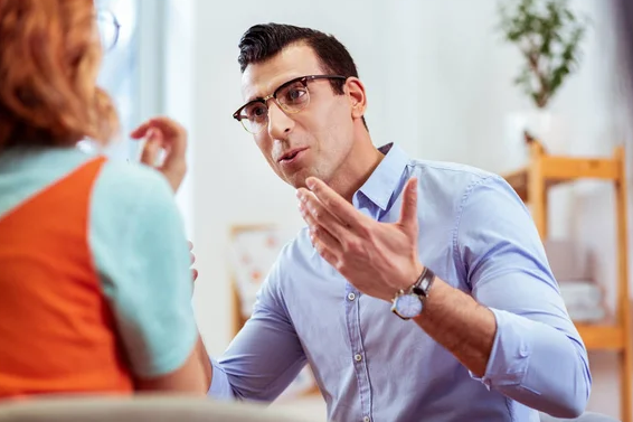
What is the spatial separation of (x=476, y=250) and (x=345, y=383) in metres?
0.36

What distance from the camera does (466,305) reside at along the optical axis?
3.87 ft

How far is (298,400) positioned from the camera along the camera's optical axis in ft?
11.2

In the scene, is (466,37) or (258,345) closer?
(258,345)

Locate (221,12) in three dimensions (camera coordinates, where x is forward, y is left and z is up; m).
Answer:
(3.42, 0.39, 0.82)

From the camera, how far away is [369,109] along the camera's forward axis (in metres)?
3.59

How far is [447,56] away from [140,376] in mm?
2903

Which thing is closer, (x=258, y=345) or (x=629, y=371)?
(x=258, y=345)

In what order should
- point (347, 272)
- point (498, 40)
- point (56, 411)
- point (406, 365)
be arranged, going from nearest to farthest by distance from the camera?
point (56, 411), point (347, 272), point (406, 365), point (498, 40)

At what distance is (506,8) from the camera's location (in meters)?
3.18

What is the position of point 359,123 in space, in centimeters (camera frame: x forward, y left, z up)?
(178, -9, 19)

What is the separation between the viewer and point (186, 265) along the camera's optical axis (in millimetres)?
797

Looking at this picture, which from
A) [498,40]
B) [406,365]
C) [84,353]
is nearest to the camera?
[84,353]

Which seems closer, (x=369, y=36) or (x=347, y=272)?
(x=347, y=272)

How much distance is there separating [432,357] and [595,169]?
1516mm

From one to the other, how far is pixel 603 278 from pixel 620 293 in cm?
18

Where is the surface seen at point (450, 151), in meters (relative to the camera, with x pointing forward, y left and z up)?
(3.45, -0.56, 0.25)

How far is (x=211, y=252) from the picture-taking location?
3341mm

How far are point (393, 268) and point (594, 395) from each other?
2.05 m

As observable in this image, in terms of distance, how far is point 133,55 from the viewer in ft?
12.2

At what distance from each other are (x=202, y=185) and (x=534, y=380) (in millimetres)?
2299

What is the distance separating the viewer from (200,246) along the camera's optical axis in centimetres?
332

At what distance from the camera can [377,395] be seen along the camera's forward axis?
4.91 feet
